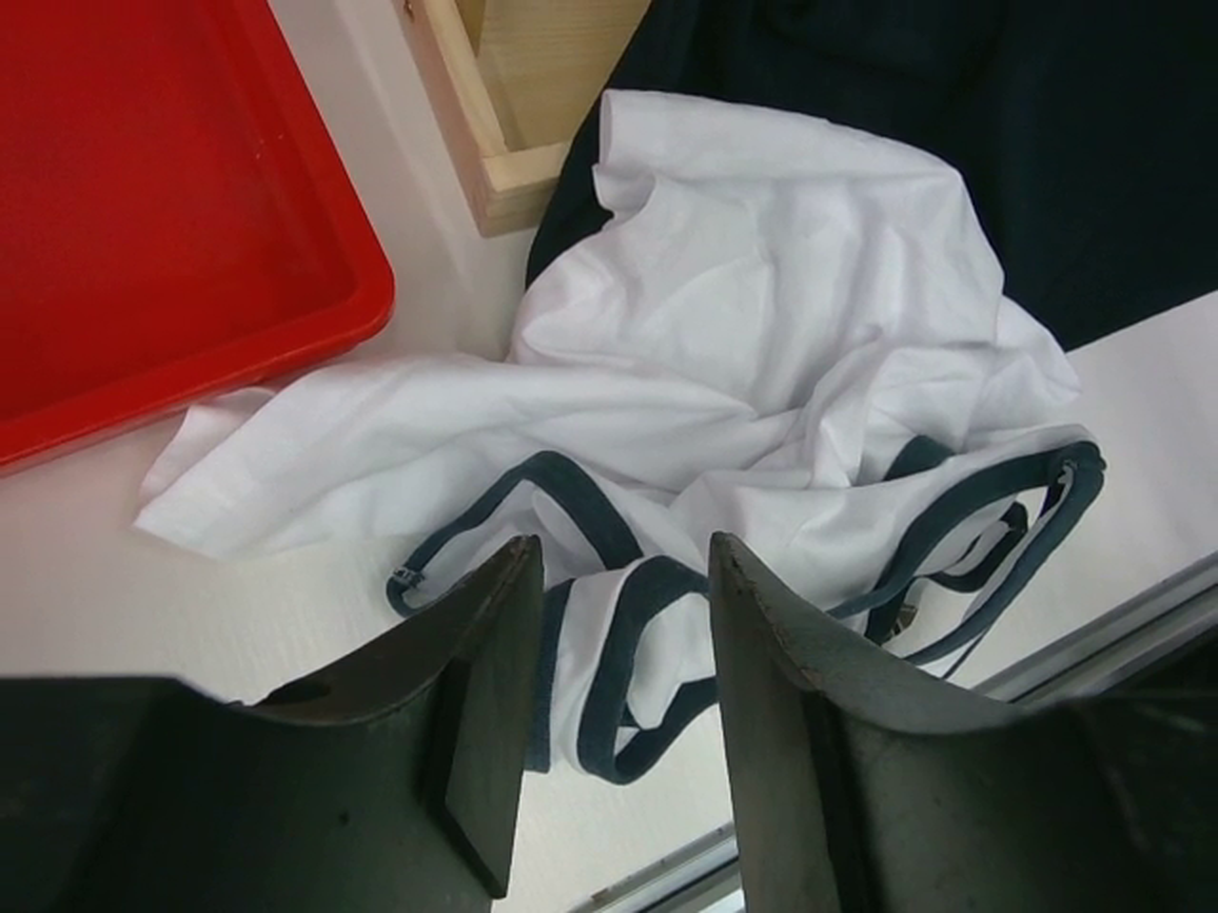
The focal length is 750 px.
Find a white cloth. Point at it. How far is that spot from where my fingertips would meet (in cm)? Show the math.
Where the fingertips would meet: at (623, 553), depth: about 14.9 cm
White cloth: at (785, 312), depth: about 33.4 cm
Ahead = object depth - fingertip depth = 33.4 - 14.9 = 18.5 cm
Right of the fingertips: about 7.4 cm
Down from the fingertips: about -8.4 cm
Total distance = sqrt(ahead^2 + right^2 + down^2) = sqrt(18.5^2 + 7.4^2 + (-8.4)^2) = 21.6 cm
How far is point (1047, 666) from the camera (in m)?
0.42
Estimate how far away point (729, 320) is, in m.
0.33
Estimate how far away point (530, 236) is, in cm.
37.8
